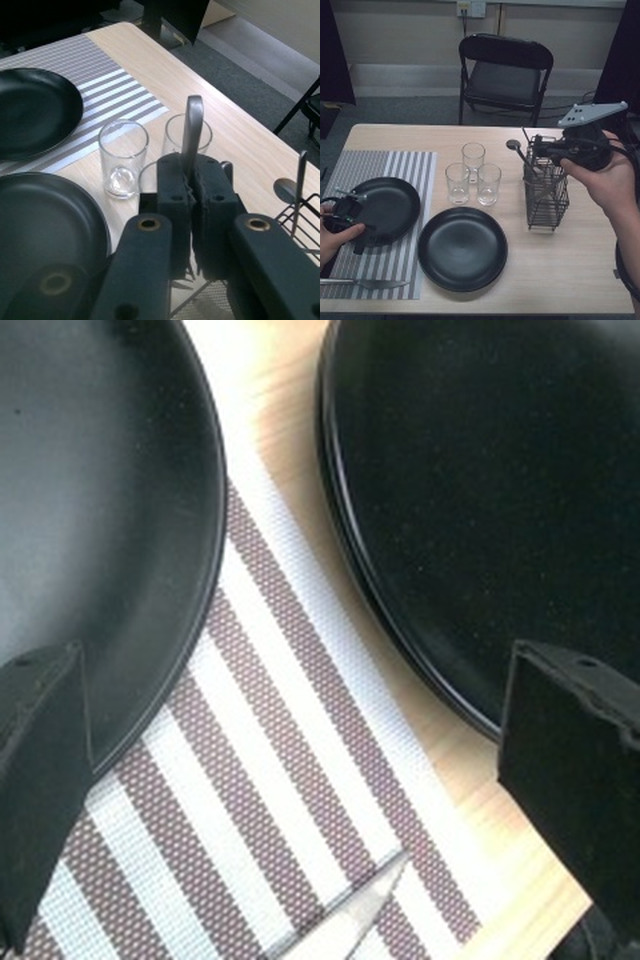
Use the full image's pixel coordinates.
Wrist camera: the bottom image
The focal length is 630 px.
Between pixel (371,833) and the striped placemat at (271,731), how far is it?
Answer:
They're about 0.047 m apart.
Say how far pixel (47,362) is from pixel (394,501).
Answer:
0.115 m or so.
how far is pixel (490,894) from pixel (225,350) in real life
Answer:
0.208 m
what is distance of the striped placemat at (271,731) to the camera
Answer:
Its depth is about 0.194 m.
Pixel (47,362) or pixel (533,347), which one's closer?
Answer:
Should be pixel (47,362).
